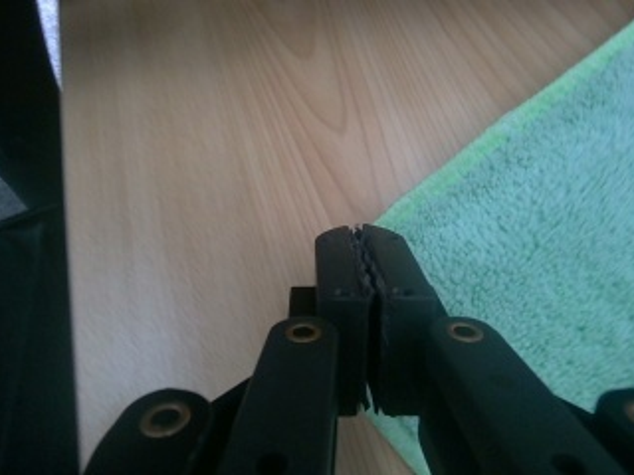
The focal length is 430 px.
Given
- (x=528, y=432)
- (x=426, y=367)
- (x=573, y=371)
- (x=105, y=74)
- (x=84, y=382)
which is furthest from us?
(x=105, y=74)

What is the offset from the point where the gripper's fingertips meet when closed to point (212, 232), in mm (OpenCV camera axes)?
(-43, -8, 29)

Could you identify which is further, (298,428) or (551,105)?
(551,105)

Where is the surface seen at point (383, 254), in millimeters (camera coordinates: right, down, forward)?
(14, 4, 92)

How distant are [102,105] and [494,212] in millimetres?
152

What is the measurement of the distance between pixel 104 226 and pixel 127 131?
4.0 cm

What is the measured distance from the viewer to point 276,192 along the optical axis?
0.146 metres

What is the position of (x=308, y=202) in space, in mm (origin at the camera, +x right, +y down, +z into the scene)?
(-3, -11, 143)

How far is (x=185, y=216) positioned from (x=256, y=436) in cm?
10.6

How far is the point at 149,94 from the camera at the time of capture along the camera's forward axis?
0.557 feet

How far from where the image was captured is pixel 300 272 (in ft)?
0.436

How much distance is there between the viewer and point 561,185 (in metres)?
0.137

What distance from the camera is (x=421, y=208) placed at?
0.425 ft

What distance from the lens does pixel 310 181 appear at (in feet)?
0.480

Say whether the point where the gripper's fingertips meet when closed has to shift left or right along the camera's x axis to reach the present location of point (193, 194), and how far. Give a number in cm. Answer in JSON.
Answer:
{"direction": "left", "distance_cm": 5.2}

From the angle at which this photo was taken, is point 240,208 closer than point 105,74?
Yes

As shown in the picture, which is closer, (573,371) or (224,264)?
(573,371)

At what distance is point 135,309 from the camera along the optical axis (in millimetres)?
133

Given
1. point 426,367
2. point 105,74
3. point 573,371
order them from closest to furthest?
point 426,367 → point 573,371 → point 105,74

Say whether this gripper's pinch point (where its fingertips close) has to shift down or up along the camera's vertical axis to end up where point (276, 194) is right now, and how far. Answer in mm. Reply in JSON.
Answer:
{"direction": "up", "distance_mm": 21}

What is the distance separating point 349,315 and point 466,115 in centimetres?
10.5

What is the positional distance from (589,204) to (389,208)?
0.182ft

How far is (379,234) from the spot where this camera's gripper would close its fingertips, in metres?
0.012

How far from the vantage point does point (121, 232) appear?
14.5 centimetres

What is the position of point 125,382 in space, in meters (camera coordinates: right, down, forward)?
(-0.055, 0.042, 0.124)

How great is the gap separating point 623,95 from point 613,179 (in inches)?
1.79

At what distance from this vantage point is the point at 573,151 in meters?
0.142
